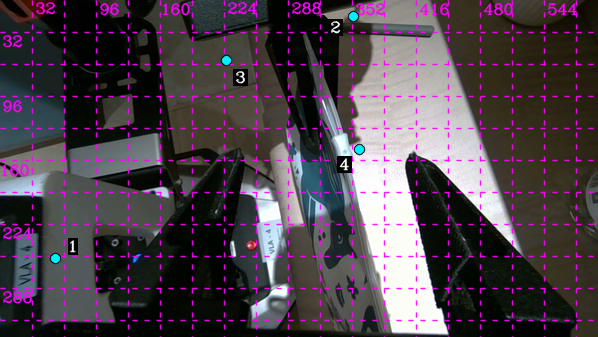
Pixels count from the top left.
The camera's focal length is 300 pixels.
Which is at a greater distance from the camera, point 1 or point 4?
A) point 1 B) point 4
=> B)
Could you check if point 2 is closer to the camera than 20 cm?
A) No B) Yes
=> A)
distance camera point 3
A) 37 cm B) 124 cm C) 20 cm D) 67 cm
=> B)
